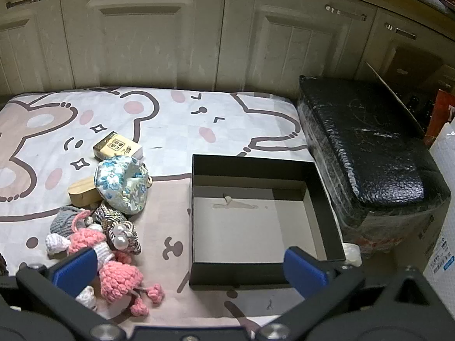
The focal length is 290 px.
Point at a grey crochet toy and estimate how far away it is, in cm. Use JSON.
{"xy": [63, 219], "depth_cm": 36.5}
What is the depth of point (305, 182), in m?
0.467
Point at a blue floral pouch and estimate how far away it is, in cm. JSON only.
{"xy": [121, 182], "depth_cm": 40.3}
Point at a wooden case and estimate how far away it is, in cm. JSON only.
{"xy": [82, 193], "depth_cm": 41.5}
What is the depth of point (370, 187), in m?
0.409
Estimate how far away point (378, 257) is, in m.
0.558
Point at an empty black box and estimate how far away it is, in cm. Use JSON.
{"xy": [254, 215], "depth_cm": 44.7}
